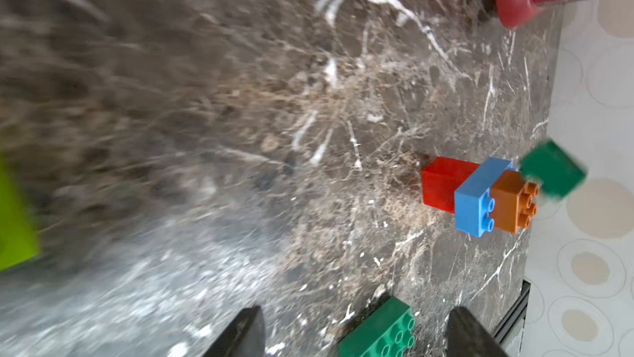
1. Along the gripper's pointing direction, would the blue brick at 474,201 lie beyond a 7 cm advance?
Yes.
2. how far is the lime green oblong brick at 389,325 in front of gripper along the direction its pointing
Round it.
8 cm.
